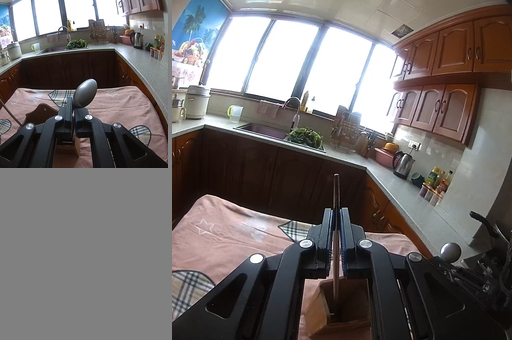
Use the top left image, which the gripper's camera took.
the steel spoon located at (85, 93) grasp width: 0.021 m
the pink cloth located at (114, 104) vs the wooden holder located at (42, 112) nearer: the wooden holder
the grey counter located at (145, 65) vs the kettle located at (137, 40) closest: the grey counter
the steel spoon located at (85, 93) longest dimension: 0.038 m
